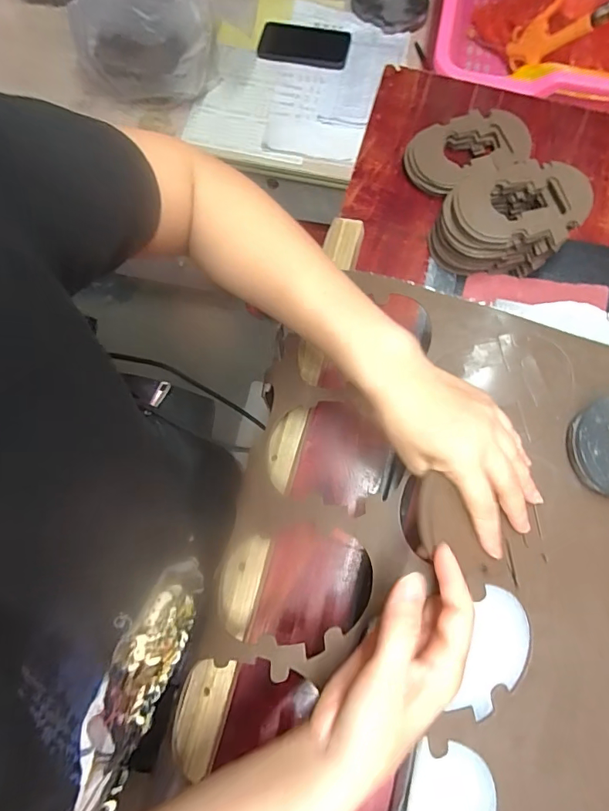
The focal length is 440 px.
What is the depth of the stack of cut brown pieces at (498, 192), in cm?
44.7
